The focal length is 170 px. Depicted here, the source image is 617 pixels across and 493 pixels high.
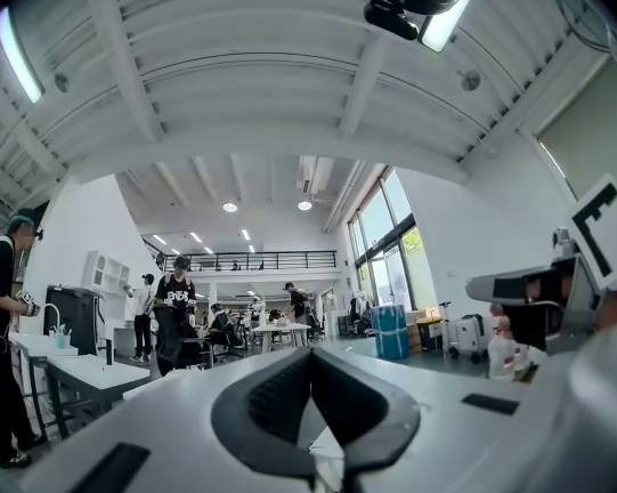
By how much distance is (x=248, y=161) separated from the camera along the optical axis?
535.6 cm

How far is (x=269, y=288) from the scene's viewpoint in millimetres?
6885

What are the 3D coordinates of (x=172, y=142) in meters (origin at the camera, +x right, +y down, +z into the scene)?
(-1.341, -1.072, 1.340)

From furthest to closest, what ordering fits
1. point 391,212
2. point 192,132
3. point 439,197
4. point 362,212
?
point 362,212 → point 391,212 → point 439,197 → point 192,132

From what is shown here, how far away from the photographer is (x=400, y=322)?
8.262ft

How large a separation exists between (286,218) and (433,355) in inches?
260.04

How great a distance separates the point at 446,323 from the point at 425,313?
1106 millimetres

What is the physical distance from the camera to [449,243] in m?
2.41

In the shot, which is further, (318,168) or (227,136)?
(318,168)

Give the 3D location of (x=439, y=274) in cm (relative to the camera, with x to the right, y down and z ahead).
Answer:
(231.4, 45.3, 258.3)

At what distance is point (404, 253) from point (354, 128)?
3.44 meters

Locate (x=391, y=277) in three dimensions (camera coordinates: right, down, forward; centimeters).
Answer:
(233.5, 85.3, 449.2)

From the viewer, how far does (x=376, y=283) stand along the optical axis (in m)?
5.22

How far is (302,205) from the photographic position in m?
6.76

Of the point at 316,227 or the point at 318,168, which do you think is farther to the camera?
the point at 316,227

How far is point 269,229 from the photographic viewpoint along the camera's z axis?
7.01 meters

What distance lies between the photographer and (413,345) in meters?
2.58

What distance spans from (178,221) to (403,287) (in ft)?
27.91

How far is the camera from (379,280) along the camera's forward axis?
16.791ft

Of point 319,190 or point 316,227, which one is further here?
point 316,227

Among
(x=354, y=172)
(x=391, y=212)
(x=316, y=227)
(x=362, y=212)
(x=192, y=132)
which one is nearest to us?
(x=192, y=132)

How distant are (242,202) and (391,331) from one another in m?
7.01

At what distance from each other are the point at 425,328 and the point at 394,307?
692 mm
